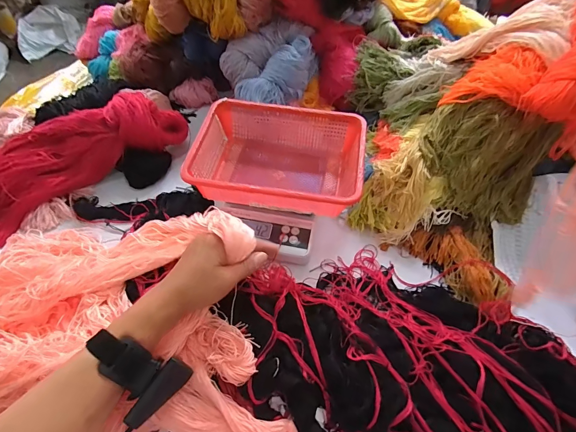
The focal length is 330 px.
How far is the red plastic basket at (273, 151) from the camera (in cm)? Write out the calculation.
Edge pixels: (188, 152), (363, 172)
Actual span ≈ 27.8 cm
Apparent span = √((363 − 188)² + (172 − 152)²) = 176 px
Depth = focal length × actual span / apparent span = 330 × 27.8 / 176 = 52.1 cm
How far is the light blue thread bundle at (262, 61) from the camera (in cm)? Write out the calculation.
Edge pixels: (219, 63), (318, 63)
Actual span ≈ 18.1 cm
Apparent span = 318 − 219 = 99 px
Depth = focal length × actual span / apparent span = 330 × 18.1 / 99 = 60.3 cm
